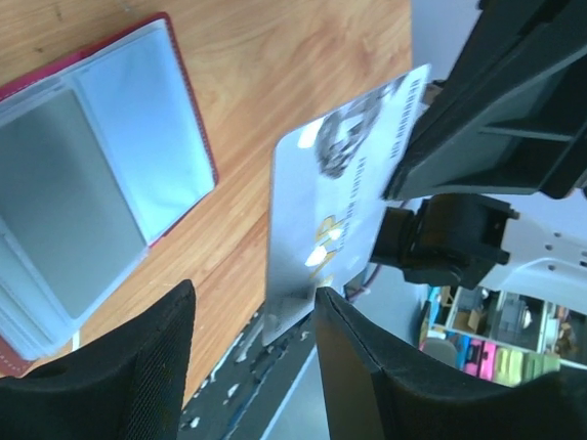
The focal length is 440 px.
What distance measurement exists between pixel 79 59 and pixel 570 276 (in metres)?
0.398

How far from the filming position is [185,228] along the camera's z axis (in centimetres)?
26.6

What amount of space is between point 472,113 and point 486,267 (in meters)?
0.286

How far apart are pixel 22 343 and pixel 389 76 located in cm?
48.8

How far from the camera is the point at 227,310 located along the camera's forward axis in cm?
32.1

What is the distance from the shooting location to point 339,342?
9.8cm

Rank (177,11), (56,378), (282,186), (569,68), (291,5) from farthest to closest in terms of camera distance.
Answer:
1. (291,5)
2. (177,11)
3. (569,68)
4. (282,186)
5. (56,378)

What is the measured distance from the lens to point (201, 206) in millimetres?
276

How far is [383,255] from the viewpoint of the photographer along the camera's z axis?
1.492 feet

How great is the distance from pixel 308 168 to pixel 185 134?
5.94 inches

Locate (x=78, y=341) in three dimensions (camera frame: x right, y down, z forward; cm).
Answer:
(-10.6, 6.0, 20.7)

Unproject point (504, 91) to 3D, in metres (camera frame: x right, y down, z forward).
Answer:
(0.065, -0.040, 0.143)

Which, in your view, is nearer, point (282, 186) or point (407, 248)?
point (282, 186)

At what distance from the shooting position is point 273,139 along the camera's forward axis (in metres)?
0.339

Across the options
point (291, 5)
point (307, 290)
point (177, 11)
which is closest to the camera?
point (307, 290)

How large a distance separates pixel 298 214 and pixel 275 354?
1.009ft

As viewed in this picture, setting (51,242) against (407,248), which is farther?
(407,248)

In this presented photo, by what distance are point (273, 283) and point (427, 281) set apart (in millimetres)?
336

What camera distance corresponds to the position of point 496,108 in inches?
5.87

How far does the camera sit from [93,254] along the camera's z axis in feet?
0.629

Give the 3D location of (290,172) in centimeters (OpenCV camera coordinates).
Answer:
(-0.1, -1.1, 10.0)

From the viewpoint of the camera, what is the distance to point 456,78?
0.488 feet

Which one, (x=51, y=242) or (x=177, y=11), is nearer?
(x=51, y=242)
